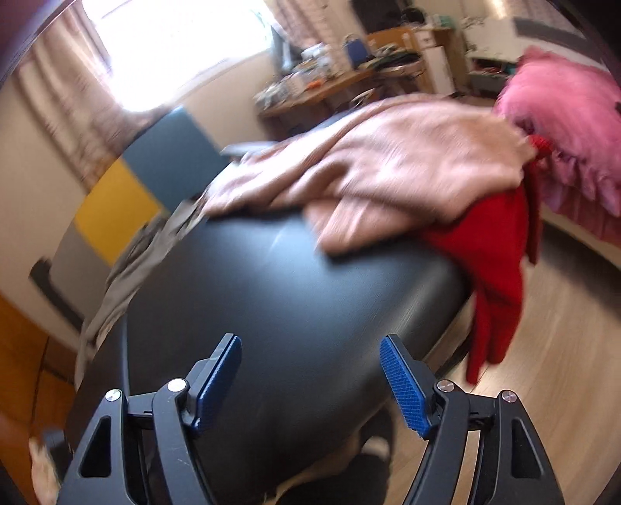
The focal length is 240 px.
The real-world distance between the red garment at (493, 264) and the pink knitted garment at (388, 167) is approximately 133 mm.
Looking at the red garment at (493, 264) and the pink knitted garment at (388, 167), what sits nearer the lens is the red garment.
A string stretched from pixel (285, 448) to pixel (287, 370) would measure 72 mm.
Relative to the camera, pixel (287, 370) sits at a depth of 203 mm.
